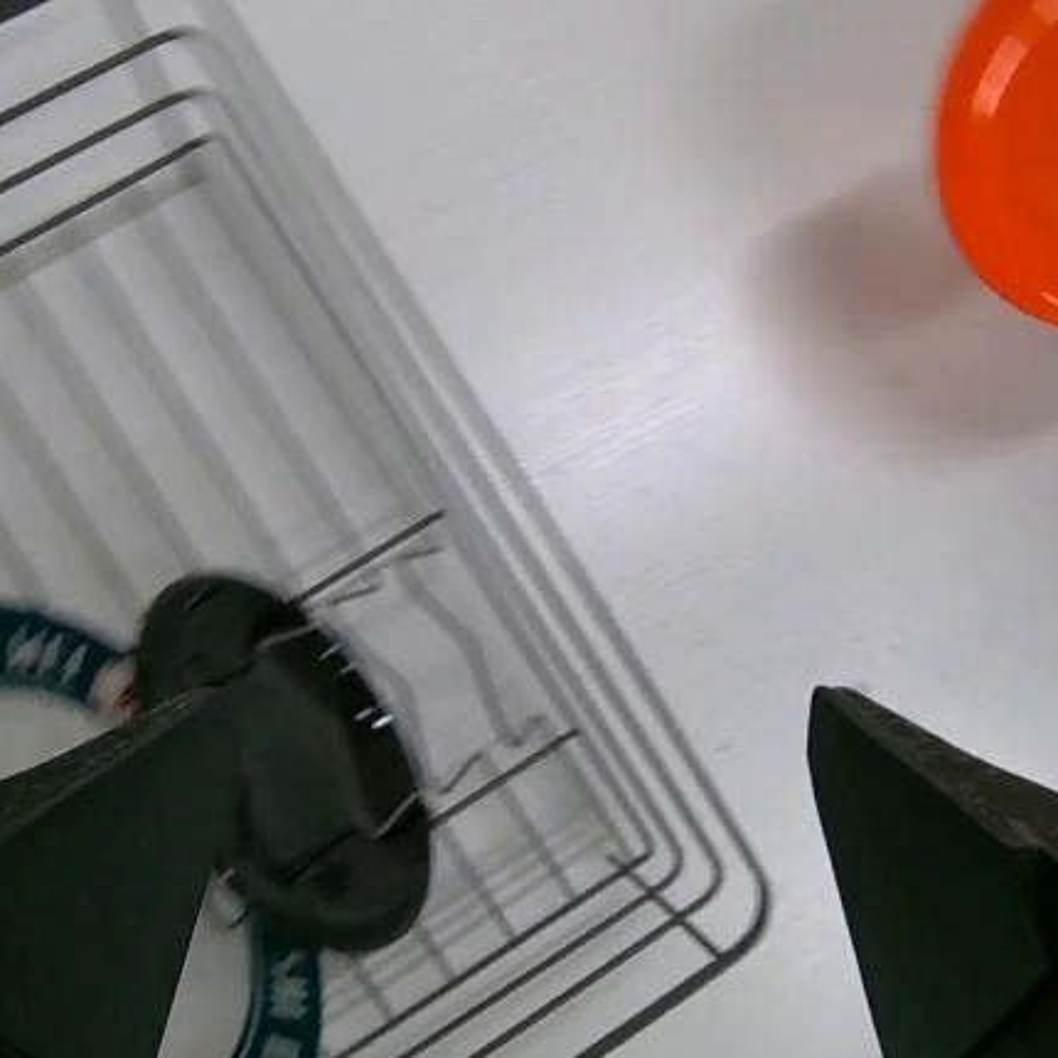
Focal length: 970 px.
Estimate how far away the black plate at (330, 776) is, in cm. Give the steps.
Actual size ≈ 14.4 cm
Edge pixels: (199, 576), (385, 943)
Apparent size = √((385 - 199)² + (943 - 576)²) = 411 px
Distance = focal length × actual size / apparent size = 970 × 14.4 / 411 = 34.0 cm
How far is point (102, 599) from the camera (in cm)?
41.5
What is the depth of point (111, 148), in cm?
42.5
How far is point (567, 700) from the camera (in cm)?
43.3
